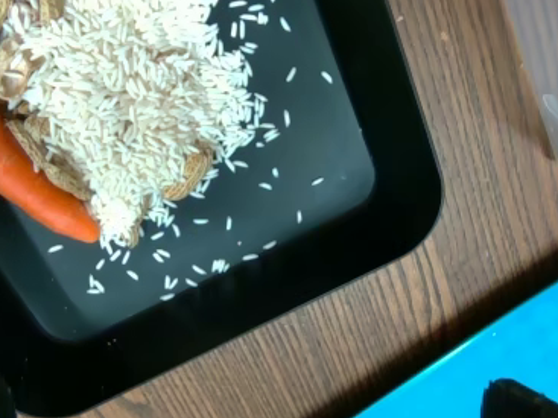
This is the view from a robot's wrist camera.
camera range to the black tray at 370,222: 0.22 m
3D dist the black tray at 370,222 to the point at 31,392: 0.16 m
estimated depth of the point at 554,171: 0.25 m
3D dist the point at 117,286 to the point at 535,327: 0.22 m
